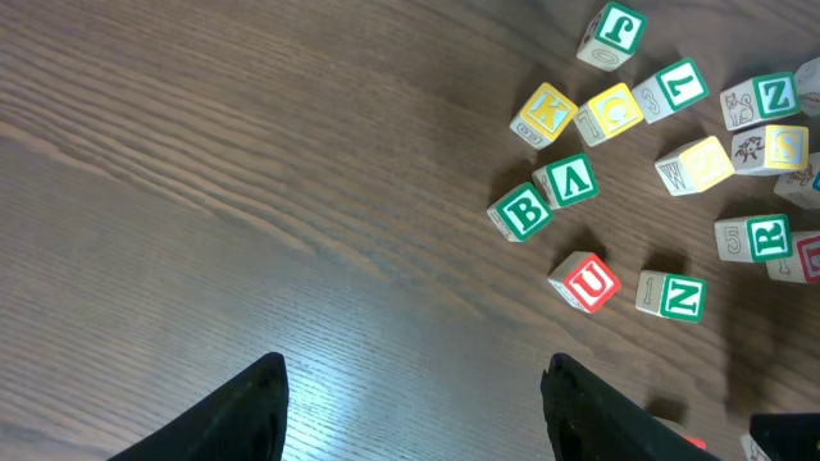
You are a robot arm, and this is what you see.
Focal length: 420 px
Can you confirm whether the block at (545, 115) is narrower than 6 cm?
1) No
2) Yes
2
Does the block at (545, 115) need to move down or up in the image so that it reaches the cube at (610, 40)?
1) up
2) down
1
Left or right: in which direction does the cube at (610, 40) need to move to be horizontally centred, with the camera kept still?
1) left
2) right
1
